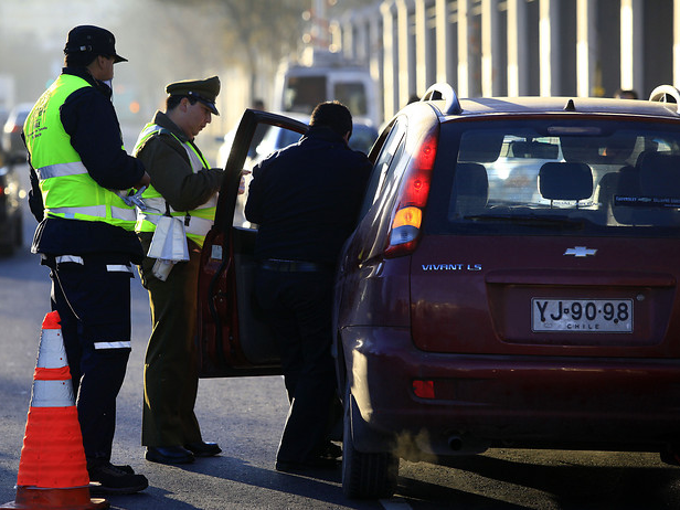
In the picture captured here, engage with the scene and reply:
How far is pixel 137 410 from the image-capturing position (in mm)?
15095

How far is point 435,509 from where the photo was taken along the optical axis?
1045 cm

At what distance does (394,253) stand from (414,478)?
220 cm

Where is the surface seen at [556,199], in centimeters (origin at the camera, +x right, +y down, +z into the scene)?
(80, -21, 978)

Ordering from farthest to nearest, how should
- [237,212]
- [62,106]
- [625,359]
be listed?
[237,212]
[62,106]
[625,359]

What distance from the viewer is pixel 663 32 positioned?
143 ft

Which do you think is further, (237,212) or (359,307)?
(237,212)

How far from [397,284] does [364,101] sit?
5257cm

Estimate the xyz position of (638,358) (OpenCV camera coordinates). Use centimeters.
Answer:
(104, 36, 927)

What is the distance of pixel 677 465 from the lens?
38.3ft

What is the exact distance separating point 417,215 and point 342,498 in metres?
1.71

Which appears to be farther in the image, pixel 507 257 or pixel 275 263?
pixel 275 263

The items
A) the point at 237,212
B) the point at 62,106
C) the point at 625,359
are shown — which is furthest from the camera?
the point at 237,212

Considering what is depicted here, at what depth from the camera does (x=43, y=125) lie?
36.3 ft

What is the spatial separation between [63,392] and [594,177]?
222cm

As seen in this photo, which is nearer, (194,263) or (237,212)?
(194,263)

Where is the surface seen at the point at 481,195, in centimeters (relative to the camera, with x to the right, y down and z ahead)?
(52, -22, 968)

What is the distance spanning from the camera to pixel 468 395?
9289 mm

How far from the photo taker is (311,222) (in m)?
11.8

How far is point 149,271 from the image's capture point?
1223 cm

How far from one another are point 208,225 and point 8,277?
17589mm

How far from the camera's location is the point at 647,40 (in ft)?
147

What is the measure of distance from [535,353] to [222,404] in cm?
640
